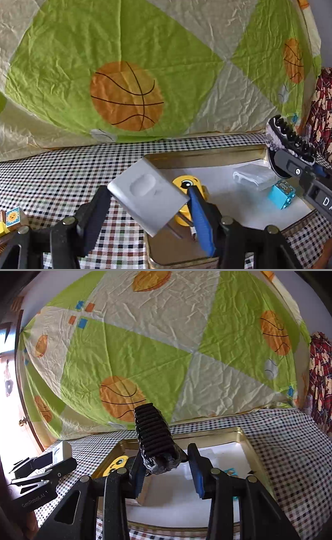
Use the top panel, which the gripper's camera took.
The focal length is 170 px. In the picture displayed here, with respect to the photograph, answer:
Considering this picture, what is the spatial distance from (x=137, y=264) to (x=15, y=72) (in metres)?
0.43

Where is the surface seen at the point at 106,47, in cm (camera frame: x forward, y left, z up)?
(27.6, 11.1, 17.5)

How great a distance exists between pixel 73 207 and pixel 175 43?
1.212 feet

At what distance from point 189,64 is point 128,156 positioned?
247mm

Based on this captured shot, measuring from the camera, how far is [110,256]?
0.15 metres

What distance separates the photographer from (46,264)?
0.390ft

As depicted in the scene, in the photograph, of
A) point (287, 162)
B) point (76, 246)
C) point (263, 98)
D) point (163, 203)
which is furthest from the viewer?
point (263, 98)

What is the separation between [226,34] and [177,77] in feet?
0.56

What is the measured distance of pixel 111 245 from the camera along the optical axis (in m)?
0.17

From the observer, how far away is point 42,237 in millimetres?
51

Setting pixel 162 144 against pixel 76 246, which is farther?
pixel 162 144

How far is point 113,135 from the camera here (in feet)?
1.26

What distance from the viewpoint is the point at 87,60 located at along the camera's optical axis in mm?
276

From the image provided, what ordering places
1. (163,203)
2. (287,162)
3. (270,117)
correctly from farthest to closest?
(270,117)
(287,162)
(163,203)

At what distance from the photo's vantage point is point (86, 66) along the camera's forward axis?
0.918ft

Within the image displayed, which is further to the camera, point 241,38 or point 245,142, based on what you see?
point 245,142

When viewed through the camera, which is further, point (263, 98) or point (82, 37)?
point (263, 98)

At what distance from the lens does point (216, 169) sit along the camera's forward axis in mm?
314

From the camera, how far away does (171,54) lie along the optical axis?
31.6 cm

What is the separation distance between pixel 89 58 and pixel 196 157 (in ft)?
0.94

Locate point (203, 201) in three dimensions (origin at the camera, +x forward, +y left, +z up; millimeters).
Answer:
(93, -24, -40)

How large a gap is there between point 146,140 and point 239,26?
1.268 feet

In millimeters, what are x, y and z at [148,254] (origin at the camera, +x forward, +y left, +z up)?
(125, 14, -115)
